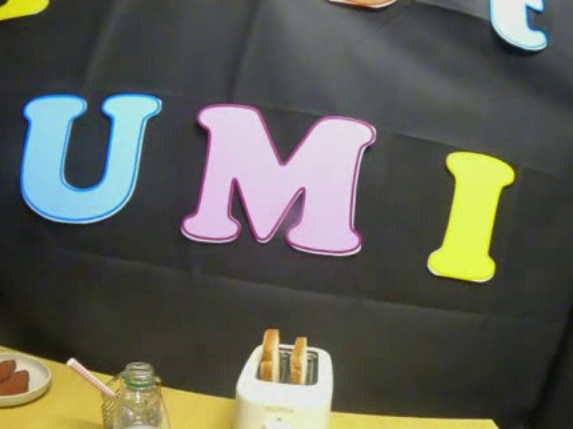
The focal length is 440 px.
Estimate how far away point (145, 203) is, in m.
0.79
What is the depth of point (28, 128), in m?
0.76
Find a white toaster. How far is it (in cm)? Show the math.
Position in the image: (279, 409)
Opposite edges: (236, 412), (328, 417)
Size in the image = sqrt((328 - 236)^2 + (417 - 412)^2) = 92 px
Physical size: about 11.4 cm
Distance = focal length * physical size / size in the image = 440 * 11.4 / 92 = 54.5 cm
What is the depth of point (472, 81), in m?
0.79
